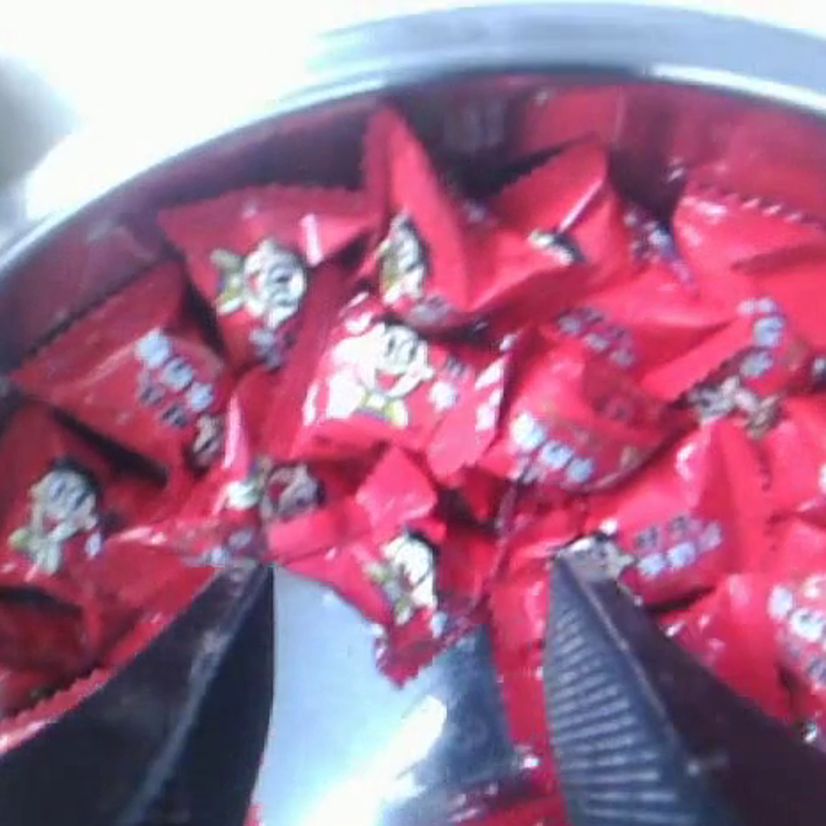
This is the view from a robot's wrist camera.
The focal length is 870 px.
- TCP correction for the red candies at (381, 357): left 0.4 cm and up 3.1 cm
- tool tip to the red candies at (381, 357) along axis: 2.0 cm
